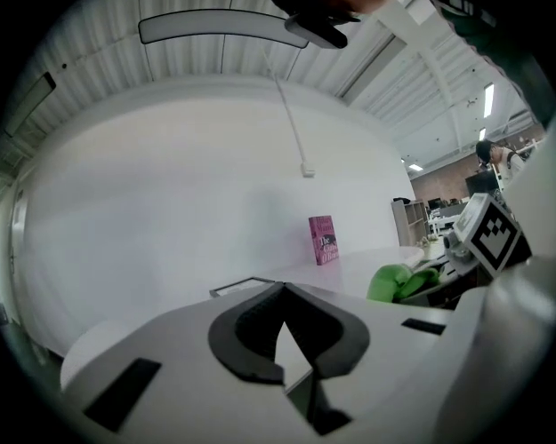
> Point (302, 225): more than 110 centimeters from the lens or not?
No.
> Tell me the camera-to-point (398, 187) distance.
That's 131.1 centimeters.
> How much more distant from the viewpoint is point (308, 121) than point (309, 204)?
It's 17.8 centimeters farther away.
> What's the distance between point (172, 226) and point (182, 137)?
My estimate is 55.7 centimeters.
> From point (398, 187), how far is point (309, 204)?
approx 143.9 centimeters
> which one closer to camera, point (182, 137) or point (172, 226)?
Point (172, 226) is the nearer one.
